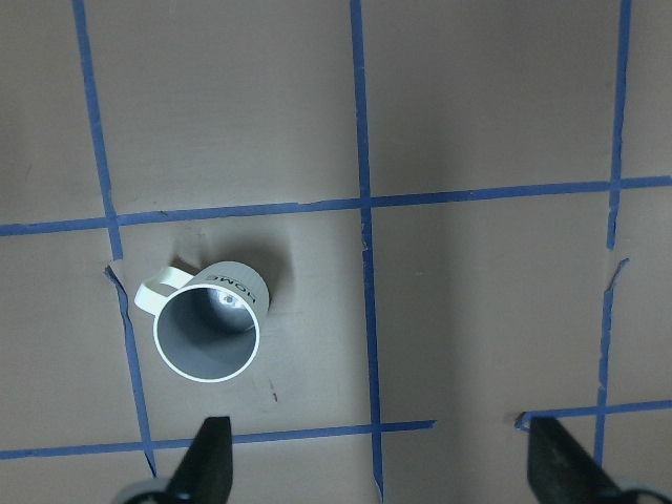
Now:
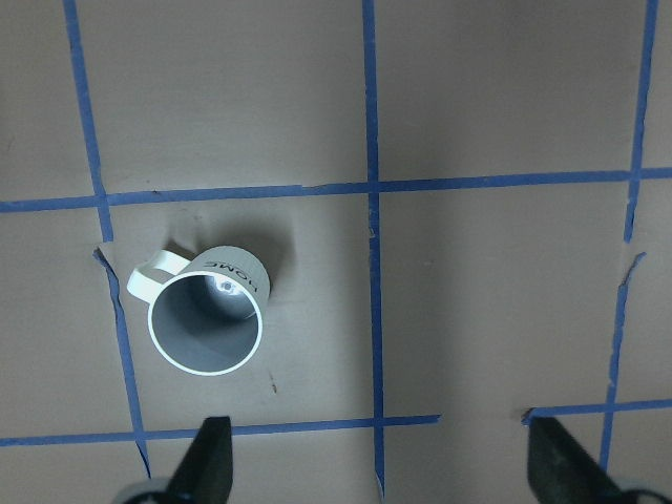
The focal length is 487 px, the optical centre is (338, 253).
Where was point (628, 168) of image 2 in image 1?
[608, 179]
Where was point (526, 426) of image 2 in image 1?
[520, 429]
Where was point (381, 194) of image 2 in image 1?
[373, 209]
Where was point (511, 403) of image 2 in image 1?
[505, 408]
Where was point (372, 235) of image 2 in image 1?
[365, 248]
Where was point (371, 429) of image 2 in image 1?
[369, 436]
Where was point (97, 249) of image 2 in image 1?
[107, 267]
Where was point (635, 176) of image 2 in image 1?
[615, 187]
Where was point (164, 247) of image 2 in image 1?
[170, 263]
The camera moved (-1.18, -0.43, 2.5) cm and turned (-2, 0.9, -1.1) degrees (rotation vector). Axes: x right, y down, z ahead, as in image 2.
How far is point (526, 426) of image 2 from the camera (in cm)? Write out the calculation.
In image 1: (520, 429)
Lens distortion: small
Corrected for the turn = (520, 429) rotated by (2, -0.9, 1.1) degrees = (506, 412)
Parallax in x = 506 - 526 = -20 px
Pixels from centre = 506 - 338 = 168 px
Depth = (focal length * move right - pixels from centre * move ahead) / parallax = (487 * (-1.18) - 168 * 2.5) / (-20) = (-574.66 - 420) / (-20) = -994.66 / (-20) = 49.7 cm
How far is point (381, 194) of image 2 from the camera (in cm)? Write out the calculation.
In image 1: (373, 209)
Lens distortion: small
Corrected for the turn = (373, 209) rotated by (2, -0.9, 1.1) degrees = (366, 192)
Parallax in x = 366 - 381 = -15 px
Pixels from centre = 366 - 338 = 28 px
Depth = (focal length * move right - pixels from centre * move ahead) / parallax = (487 * (-1.18) - 28 * 2.5) / (-15) = (-574.66 - 70) / (-15) = -644.66 / (-15) = 43.0 cm
